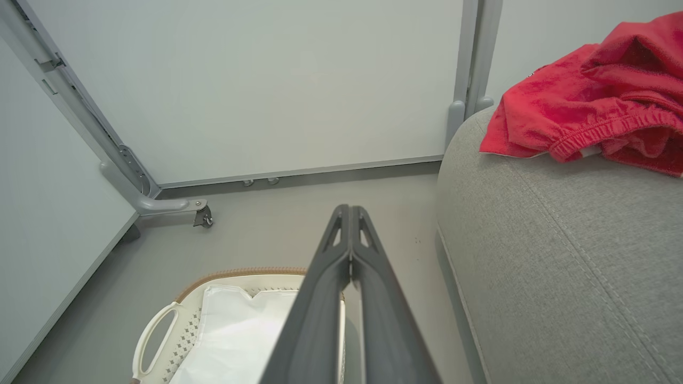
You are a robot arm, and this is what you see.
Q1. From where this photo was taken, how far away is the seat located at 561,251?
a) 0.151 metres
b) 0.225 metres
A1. b

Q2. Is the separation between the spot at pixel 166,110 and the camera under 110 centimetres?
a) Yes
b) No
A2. a

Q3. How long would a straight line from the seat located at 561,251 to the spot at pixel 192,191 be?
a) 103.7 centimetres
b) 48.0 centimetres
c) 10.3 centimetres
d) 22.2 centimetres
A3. a

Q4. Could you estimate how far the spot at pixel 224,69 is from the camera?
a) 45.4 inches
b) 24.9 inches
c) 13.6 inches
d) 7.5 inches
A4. b

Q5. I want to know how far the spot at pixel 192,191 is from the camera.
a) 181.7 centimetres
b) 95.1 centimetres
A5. b

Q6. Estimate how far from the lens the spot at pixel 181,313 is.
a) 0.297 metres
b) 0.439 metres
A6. b

